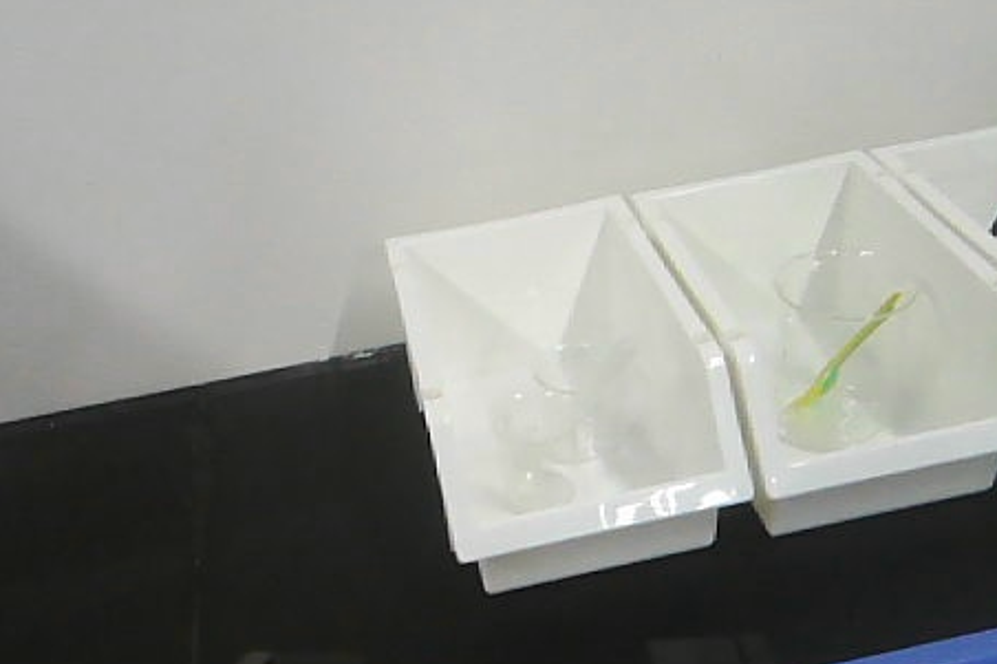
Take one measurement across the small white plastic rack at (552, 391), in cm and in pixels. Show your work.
True size ≈ 15.1 cm
Endpoints: (427, 419), (722, 354)
Apparent size = √((722 - 427)² + (419 - 354)²) = 302 px
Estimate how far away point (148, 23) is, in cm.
62.2
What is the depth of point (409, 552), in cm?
62.0
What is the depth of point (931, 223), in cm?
61.8
